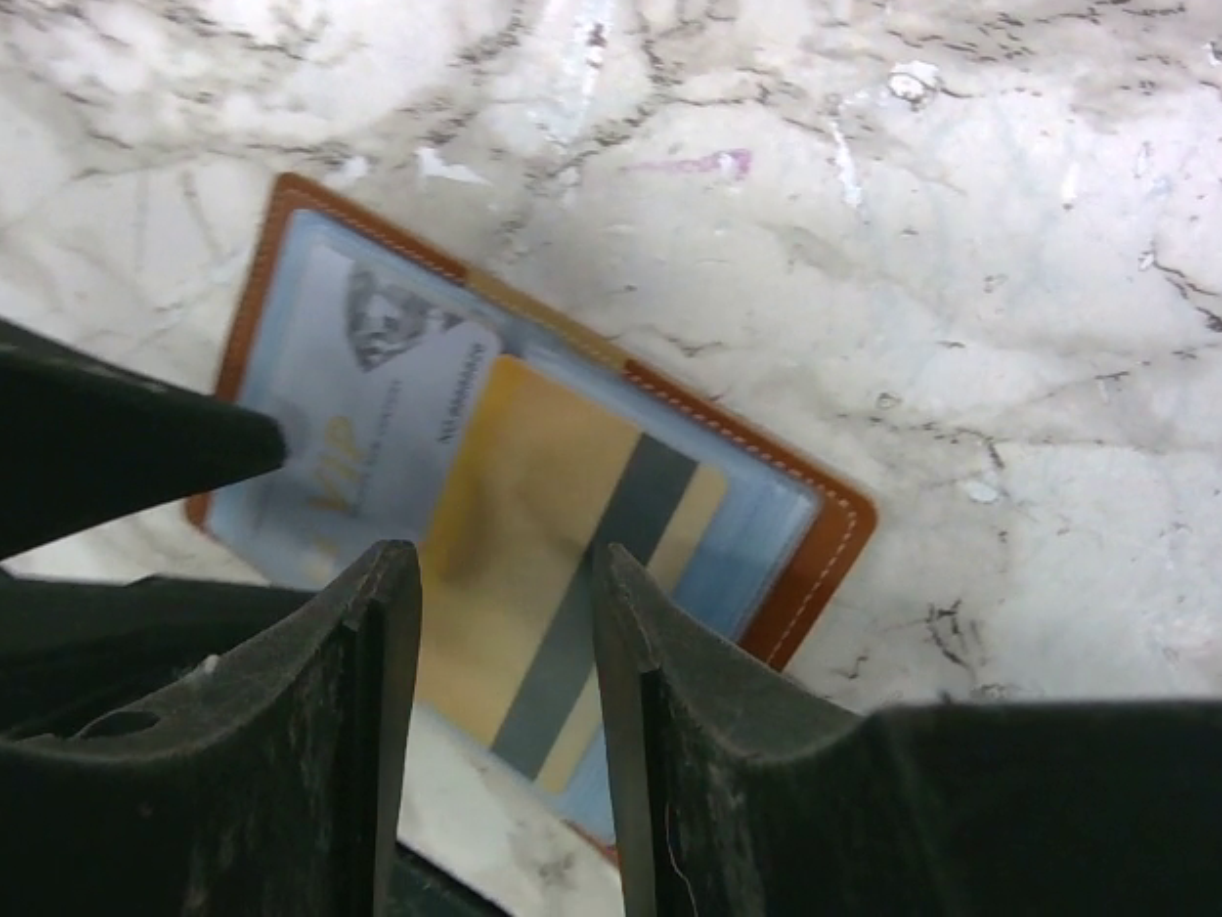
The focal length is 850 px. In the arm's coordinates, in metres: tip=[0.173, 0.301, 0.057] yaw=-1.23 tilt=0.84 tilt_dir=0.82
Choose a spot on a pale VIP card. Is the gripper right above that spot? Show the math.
Pale VIP card: at (374, 360)
Going straight down, the gripper lands at: (590, 515)
Offset right in the picture: about -0.053 m
Offset up in the picture: about 0.033 m
Picture right, in the arm's axes = (cos(yaw), sin(yaw)) = (cos(-1.23), sin(-1.23)) = (0.334, -0.942)
Picture up, in the arm's axes = (-sin(yaw), cos(yaw)) = (0.942, 0.334)
Move = offset right * picture right + offset up * picture up = -0.053 * (0.334, -0.942) + 0.033 * (0.942, 0.334) = (0.013, 0.061) m
Target = tip + move = (0.173, 0.301) + (0.013, 0.061) = (0.186, 0.362) m
Distance to move = sqrt(0.013^2 + 0.061^2) = 0.062 m
Lined up (within 0.02 m)? 0.062 >= 0.02, so no
